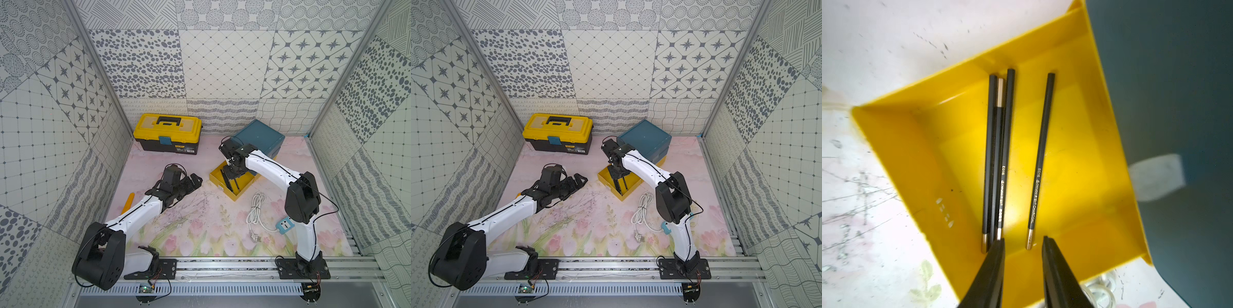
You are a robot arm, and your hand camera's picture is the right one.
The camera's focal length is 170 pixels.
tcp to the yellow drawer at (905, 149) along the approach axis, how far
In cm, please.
5.7
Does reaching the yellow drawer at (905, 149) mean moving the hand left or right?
left
